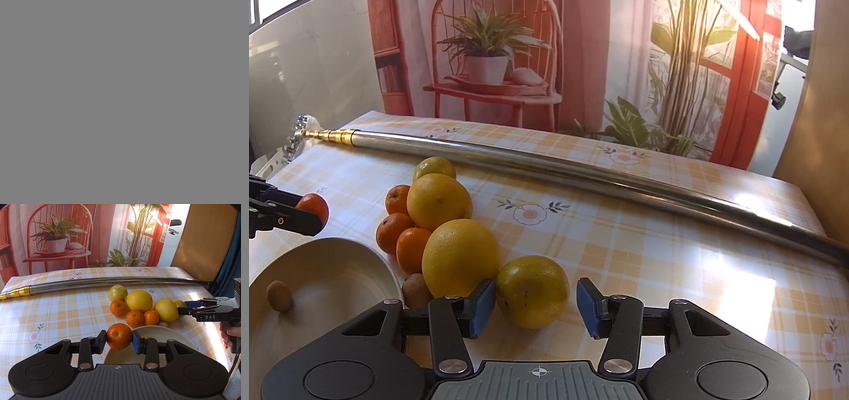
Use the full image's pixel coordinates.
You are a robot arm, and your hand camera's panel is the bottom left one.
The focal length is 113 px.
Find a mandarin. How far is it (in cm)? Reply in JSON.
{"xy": [118, 336], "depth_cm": 13.6}
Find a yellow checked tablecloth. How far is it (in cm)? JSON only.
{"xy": [60, 309], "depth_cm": 24.1}
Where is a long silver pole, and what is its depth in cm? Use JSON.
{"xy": [105, 283], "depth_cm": 31.2}
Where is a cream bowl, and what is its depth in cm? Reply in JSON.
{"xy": [156, 330], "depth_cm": 21.5}
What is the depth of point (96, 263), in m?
0.70
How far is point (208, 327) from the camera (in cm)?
27.0
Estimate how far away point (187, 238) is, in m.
0.50
